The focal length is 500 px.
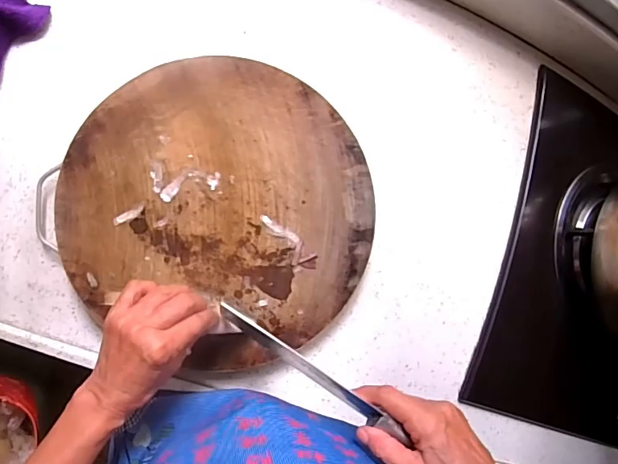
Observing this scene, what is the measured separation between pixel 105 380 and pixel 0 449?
43.6 centimetres

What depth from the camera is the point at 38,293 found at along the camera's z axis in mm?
482

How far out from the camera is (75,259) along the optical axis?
456 millimetres

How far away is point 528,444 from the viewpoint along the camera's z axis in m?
0.591

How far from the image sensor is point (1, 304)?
1.555 ft

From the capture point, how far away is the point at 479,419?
0.571 metres

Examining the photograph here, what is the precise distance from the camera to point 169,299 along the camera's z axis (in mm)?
379

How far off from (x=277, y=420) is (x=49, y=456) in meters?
0.188

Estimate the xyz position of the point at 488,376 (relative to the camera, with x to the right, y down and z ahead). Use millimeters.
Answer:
(229, 166, 571)

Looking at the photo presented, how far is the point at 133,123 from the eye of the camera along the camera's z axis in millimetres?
471

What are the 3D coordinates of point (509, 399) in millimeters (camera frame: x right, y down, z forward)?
(268, 200, 579)

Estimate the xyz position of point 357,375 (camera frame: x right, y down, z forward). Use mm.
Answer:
(57, 159, 543)

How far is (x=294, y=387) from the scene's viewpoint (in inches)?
21.15

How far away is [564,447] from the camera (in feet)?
2.011
